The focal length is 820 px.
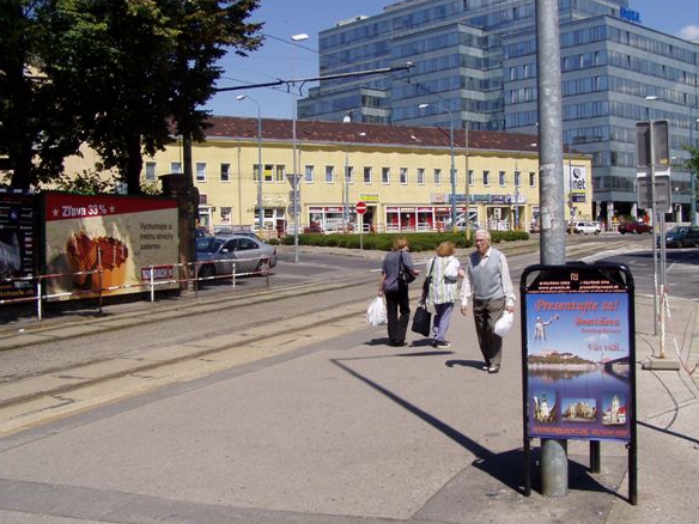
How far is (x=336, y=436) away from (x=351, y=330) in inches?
295

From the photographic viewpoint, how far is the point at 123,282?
2063cm

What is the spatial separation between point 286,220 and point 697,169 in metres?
35.4

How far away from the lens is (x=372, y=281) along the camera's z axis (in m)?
27.1

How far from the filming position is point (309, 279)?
29887mm

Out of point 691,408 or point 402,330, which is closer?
point 691,408

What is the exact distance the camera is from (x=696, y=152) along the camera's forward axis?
3957 centimetres

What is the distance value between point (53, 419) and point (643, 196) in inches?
382

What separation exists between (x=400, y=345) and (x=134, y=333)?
18.5 feet

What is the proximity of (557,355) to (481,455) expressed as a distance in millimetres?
1563

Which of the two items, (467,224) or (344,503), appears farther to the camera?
(467,224)

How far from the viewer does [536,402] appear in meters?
5.32

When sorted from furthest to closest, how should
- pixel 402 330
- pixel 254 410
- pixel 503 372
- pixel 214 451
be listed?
pixel 402 330, pixel 503 372, pixel 254 410, pixel 214 451

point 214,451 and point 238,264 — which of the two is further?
point 238,264

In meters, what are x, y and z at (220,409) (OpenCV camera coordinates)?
(-1.32, 1.51, 8.42)

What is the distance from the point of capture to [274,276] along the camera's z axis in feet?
101

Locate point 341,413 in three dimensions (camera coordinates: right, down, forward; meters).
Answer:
(-0.08, 1.49, 8.07)

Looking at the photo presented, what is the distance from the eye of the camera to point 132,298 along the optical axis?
69.8ft

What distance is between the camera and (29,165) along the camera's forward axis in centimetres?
2012

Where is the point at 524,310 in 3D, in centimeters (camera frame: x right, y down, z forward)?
(112, 31, 525)

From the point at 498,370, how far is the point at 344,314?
7.82 meters

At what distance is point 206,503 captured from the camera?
5.63 m

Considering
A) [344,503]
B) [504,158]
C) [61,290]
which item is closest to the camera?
[344,503]
